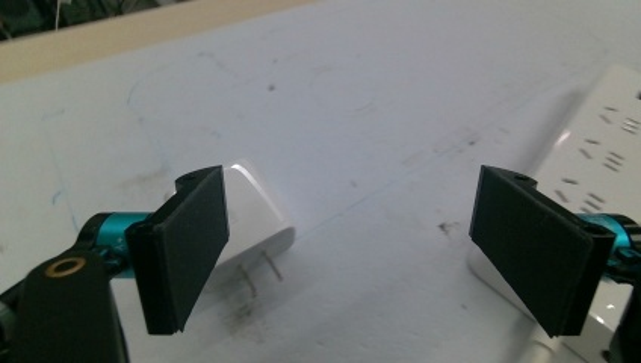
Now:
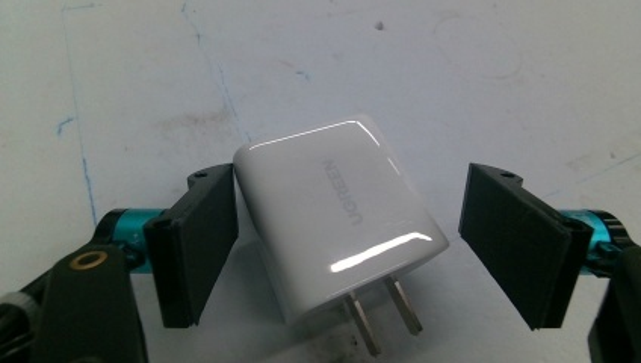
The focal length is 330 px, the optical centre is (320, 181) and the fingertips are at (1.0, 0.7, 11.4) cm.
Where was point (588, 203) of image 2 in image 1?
[415, 186]
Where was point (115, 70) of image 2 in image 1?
[85, 154]
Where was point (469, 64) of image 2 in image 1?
[336, 103]
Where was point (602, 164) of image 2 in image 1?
[427, 158]
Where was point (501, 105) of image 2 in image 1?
[357, 129]
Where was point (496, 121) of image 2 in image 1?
[354, 141]
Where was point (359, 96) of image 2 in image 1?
[255, 141]
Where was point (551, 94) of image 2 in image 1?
[394, 115]
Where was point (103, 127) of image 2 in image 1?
[82, 194]
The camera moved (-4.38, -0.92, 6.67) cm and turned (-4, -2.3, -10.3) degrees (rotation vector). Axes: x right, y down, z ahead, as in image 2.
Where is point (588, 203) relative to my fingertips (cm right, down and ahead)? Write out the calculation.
Match in image 1: (415, 186)
Lens distortion: small
Corrected for the turn = (415, 186) rotated by (4, 2.3, 10.3) degrees = (429, 181)
Shift in x = 429 − 588 = -159 px
Pixels from centre = 429 − 320 = 109 px
Depth = (focal length × move right − pixels from centre × move ahead) ÷ shift = (330 × (-4.38) − 109 × 6.67) ÷ (-159) = (-1445.4 − 727.03) ÷ (-159) = -2172.43 ÷ (-159) = 13.7 cm
Right of the camera ≈ 11.3 cm
Down from the camera ≈ 0.9 cm
Offset = (right, down, depth) − fingertips = (11.3, 0.9, 13.7) − (1.0, 0.7, 11.4) = (10.3, 0.2, 2.3) cm
Between the fingers? no
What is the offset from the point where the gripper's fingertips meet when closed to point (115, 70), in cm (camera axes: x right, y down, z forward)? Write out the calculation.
Match in image 1: (85, 154)
Lens distortion: small
Corrected for the turn = (85, 154) rotated by (4, 2.3, 10.3) degrees = (112, 92)
Shift in y = 92 − 70 = 22 px
Pixels from centre = 92 − 181 = -89 px
Depth = (focal length × move down − pixels from centre × move ahead) ÷ shift = (330 × (-0.92) − (-89) × 6.67) ÷ 22 = (-303.6 − (-593.63)) ÷ 22 = 290.03 ÷ 22 = 13.2 cm
Right of the camera = (x − centre x) × depth ÷ focal length = (115 − 320) × 13.2 ÷ 330 = -8.2 cm
Down from the camera = (y − centre y) × depth ÷ focal length = (70 − 181) × 13.2 ÷ 330 = -4.4 cm
Offset = (right, down, depth) − fingertips = (-8.2, -4.4, 13.2) − (1.0, 0.7, 11.4) = (-9.2, -5.1, 1.8) cm
Between the fingers? no
